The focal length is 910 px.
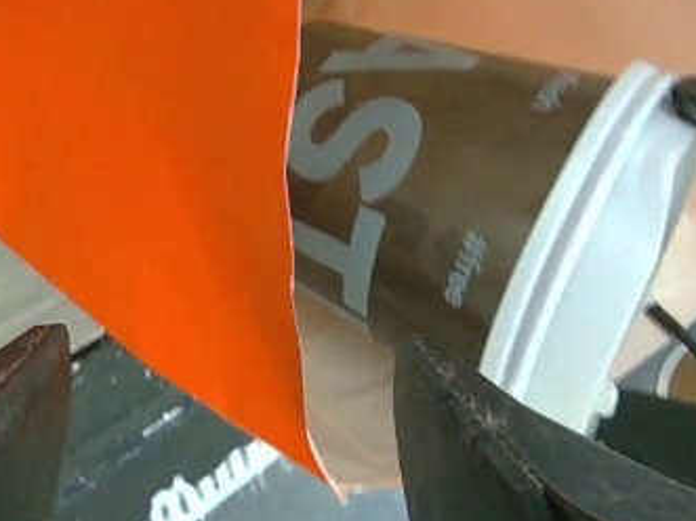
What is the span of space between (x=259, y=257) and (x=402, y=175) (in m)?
0.04

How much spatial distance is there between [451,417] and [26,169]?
0.519 feet

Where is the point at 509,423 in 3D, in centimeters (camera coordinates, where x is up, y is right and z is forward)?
(-1.8, 1.7, 10.2)

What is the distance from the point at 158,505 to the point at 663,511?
0.43 metres

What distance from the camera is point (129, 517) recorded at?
464 millimetres

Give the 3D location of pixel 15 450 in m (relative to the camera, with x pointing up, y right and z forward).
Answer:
(-0.023, -0.041, 0.108)

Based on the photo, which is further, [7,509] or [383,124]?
[383,124]

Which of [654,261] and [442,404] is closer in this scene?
[442,404]

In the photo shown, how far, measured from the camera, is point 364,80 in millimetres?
206

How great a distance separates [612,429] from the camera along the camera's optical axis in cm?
22.3

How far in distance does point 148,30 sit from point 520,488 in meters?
0.11

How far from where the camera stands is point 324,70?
0.21m

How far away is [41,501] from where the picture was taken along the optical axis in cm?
12.1

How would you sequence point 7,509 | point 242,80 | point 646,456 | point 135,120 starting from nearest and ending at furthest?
point 7,509, point 242,80, point 135,120, point 646,456

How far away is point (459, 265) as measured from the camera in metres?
0.18

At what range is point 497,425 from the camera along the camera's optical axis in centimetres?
10.0

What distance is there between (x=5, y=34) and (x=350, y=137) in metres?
0.09

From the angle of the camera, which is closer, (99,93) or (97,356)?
(99,93)

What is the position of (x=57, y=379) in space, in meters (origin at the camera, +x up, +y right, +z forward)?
(-0.018, -0.044, 0.133)

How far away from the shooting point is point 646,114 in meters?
0.18

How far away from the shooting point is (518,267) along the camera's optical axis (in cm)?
17.3

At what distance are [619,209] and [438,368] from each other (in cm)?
6.9

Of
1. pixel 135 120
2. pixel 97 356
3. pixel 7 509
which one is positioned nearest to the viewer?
pixel 7 509
